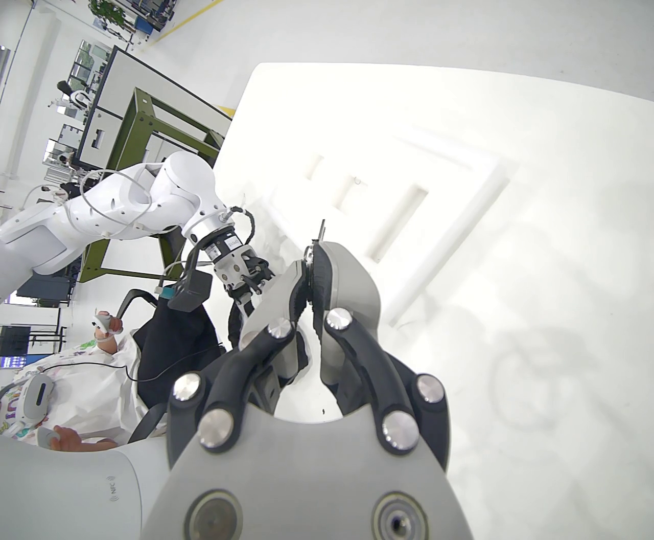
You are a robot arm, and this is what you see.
How distant is the point at (523, 103) from the point at (529, 148)?
A) 0.051 m
B) 0.028 m
A

What's the depth of the point at (444, 322) in this frame?
A) 0.130 m
B) 0.261 m
B

Let me know whether the point at (514, 302) is farther from the camera than 0.09 m.
A) Yes
B) No
A

